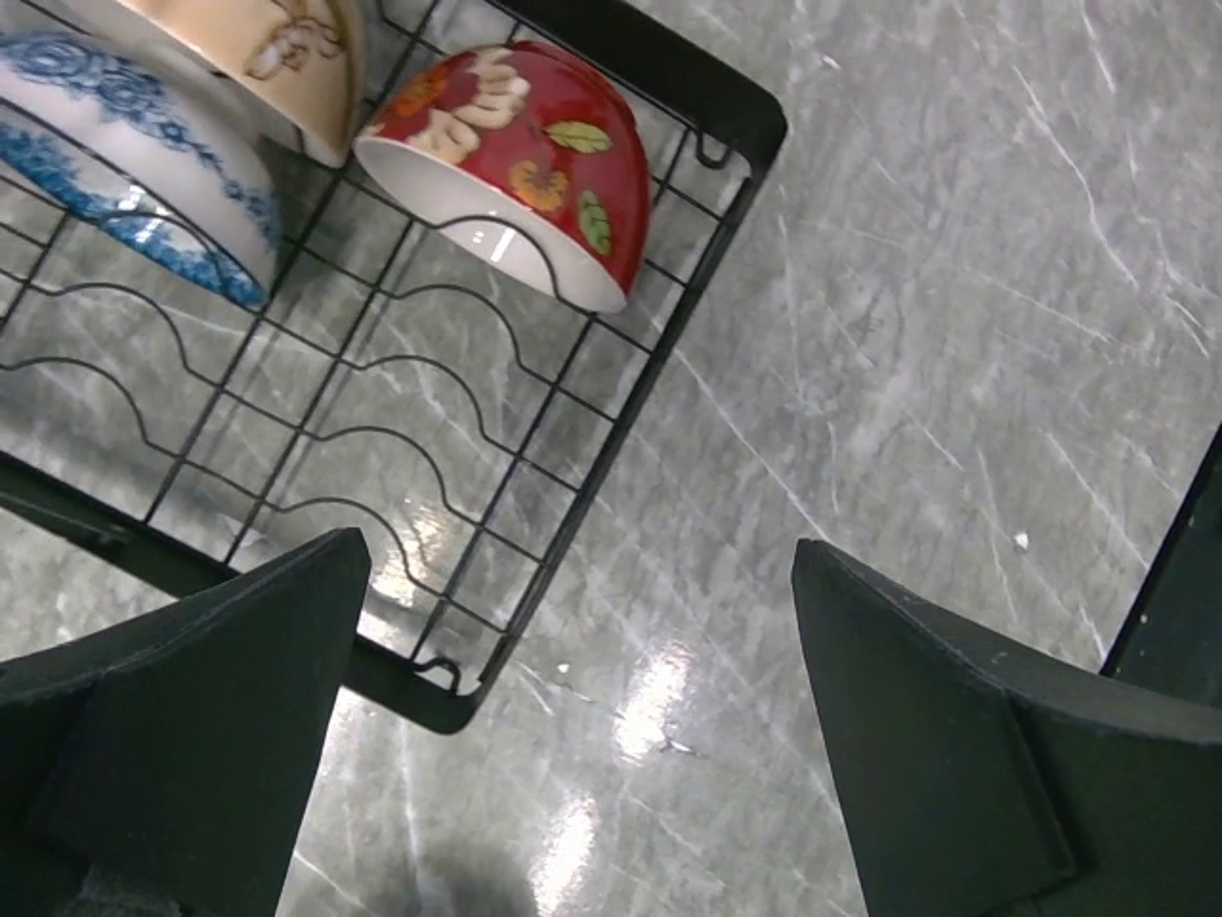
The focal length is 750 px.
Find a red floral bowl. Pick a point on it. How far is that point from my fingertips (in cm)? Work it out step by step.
Where the fingertips would meet: pixel (578, 552), depth ~ 14.9 cm
Red floral bowl: pixel (516, 134), depth ~ 23.6 cm
Forward = object depth - fingertip depth = 23.6 - 14.9 = 8.7 cm
Right of the fingertips ~ -2.3 cm
Down from the fingertips ~ -12.2 cm
Distance = sqrt(forward**2 + right**2 + down**2) = sqrt(8.7**2 + (-2.3)**2 + (-12.2)**2) = 15.2 cm
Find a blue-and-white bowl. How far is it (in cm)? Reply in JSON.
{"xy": [96, 128], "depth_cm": 22.3}
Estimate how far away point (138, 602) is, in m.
0.34
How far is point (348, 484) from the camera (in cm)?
34.8
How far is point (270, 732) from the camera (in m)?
0.11
